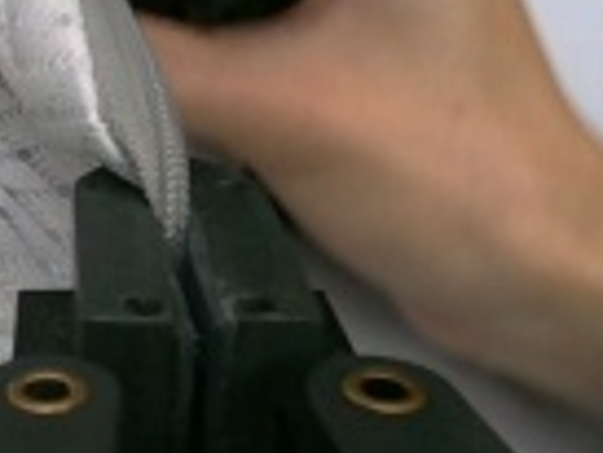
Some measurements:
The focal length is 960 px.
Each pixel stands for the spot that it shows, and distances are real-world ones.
need distance the spot at pixel 424,169 to the spot at pixel 283,336
Roughly is fine.
about 4 inches
Would you say the spot at pixel 517,327 sits under 20 inches away from the camera? (yes/no)
yes
For this image, is the spot at pixel 429,138 less than 3.1 inches away from the camera? (yes/no)
no
Give me the depth of the spot at pixel 420,222. Roughly is fine.
about 7 inches
Pick the nearer of the spot at pixel 283,85 and the spot at pixel 283,336.
the spot at pixel 283,336
How far from the camera would you say the spot at pixel 468,81 is? Roughly is fine.
about 7 inches
